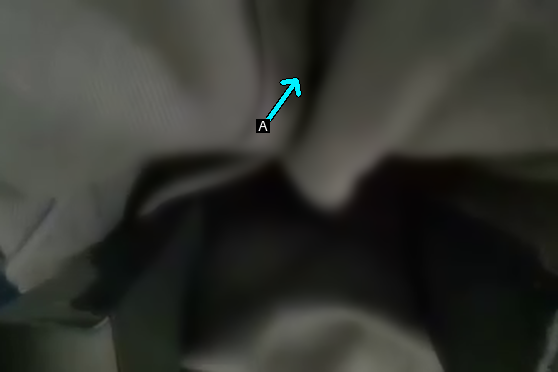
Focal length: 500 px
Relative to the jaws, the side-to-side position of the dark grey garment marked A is 0.3 centimeters left.
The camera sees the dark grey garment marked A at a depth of 8.5 centimeters.
